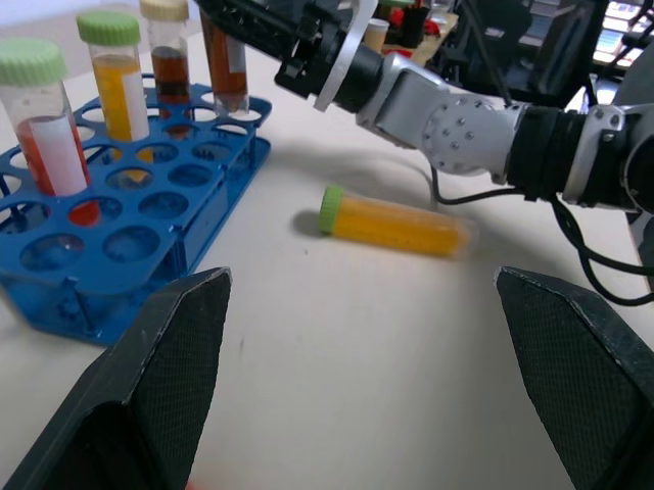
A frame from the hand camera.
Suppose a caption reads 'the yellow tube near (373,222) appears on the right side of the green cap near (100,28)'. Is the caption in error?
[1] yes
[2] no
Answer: [2] no
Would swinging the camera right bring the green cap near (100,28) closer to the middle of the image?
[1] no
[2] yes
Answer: [1] no
